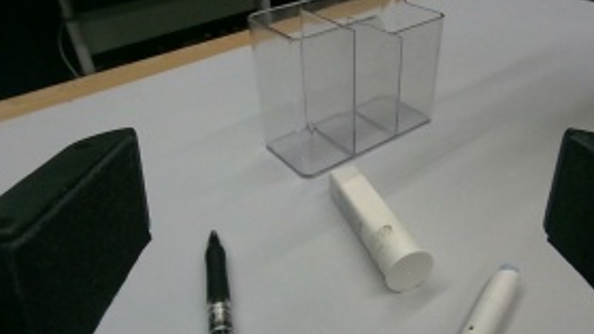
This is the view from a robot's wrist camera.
Please provide the camera-relative position of the white tube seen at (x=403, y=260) as an (x, y, z) triple in cm, using the convention x right, y down, z forward. Answer: [4.4, 4.5, 23.0]
